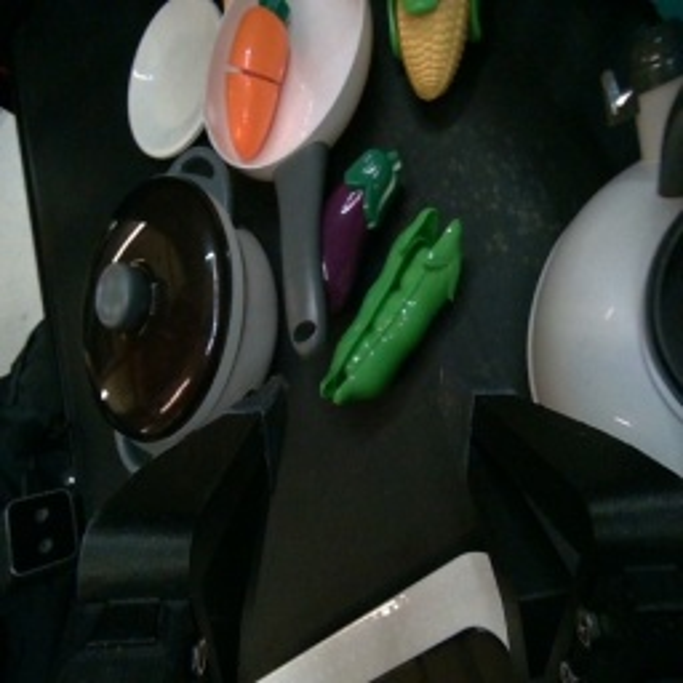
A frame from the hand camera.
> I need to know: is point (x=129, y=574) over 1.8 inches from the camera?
yes
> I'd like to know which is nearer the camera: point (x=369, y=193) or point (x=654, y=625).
point (x=654, y=625)
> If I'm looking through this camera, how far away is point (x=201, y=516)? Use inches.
2.9 inches
